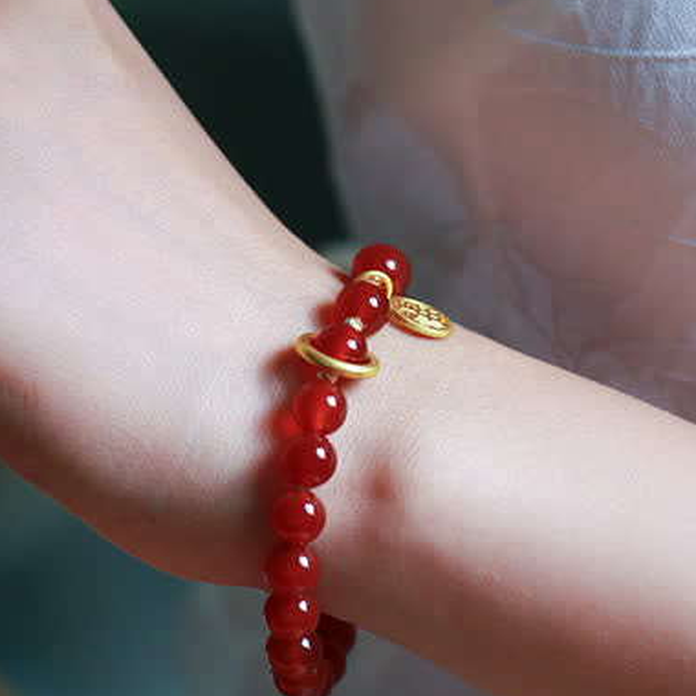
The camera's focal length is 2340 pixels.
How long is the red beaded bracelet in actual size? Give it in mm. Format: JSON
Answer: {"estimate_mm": 65}
